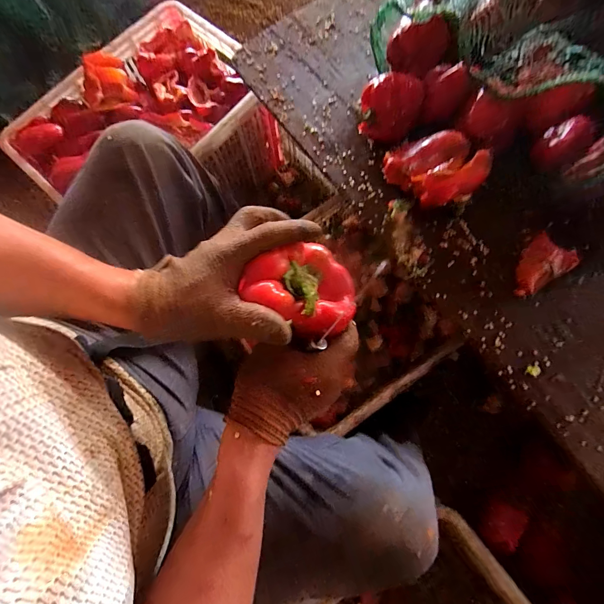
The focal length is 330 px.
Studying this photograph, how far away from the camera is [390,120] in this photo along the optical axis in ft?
1.748

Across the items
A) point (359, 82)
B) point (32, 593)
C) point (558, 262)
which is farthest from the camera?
point (359, 82)

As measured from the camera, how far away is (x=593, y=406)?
448 mm

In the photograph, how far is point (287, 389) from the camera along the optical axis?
26.8cm

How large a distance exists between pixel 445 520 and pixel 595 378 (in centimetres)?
29.7

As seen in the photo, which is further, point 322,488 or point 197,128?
point 197,128

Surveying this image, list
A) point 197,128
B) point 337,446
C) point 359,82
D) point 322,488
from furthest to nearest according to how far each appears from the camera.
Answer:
point 197,128, point 359,82, point 337,446, point 322,488

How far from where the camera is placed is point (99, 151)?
433 mm

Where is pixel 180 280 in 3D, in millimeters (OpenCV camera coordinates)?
(-98, -17, 265)

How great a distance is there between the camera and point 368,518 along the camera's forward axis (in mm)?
326

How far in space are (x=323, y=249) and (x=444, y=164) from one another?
0.995ft

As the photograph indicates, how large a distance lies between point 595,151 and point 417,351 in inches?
15.10

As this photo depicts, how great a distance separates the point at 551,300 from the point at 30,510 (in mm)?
613

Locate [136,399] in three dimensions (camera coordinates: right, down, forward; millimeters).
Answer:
(-175, 103, 348)

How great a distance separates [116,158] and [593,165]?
653 mm

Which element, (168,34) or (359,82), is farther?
(168,34)

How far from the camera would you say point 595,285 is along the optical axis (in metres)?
0.484

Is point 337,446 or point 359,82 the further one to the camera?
point 359,82

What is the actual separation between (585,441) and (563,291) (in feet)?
0.682

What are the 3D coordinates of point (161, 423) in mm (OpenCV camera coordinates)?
(-157, 136, 366)

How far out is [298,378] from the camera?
270mm

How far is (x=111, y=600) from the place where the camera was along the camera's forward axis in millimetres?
205

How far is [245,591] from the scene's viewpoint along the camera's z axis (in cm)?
27.0
